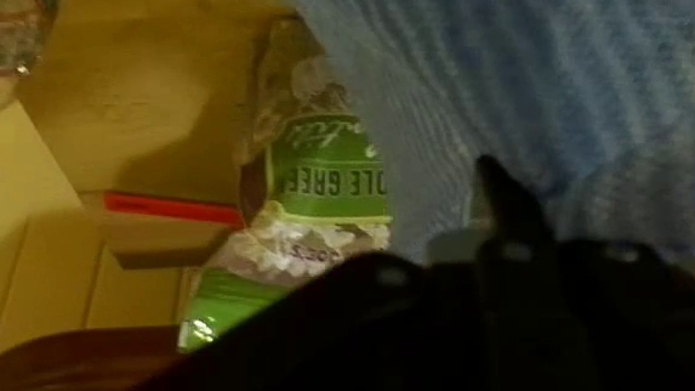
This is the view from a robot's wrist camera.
Operator: 10 inches — is the spot at (57, 58) closer than that to the camera?
Robot: no
Operator: which of the spot at (611, 137) and the spot at (499, 335) does the camera see from farther away
Robot: the spot at (611, 137)
Operator: The spot at (628, 199) is how far from the spot at (118, 304)? Measure in inches.
Robot: 26.7 inches
Operator: Taking depth into account, what's the distance between the spot at (570, 112) and the spot at (611, 137)? Measure in inches.
Robot: 0.3 inches
Operator: What is the distance between the camera and the spot at (655, 163)? Measure in inches.
Robot: 5.4 inches
Operator: Farther one, the spot at (570, 112) or the spot at (118, 304)?
Robot: the spot at (118, 304)
Operator: At what distance from the camera does the spot at (628, 199) appear? Measure in inches.
Robot: 5.5 inches
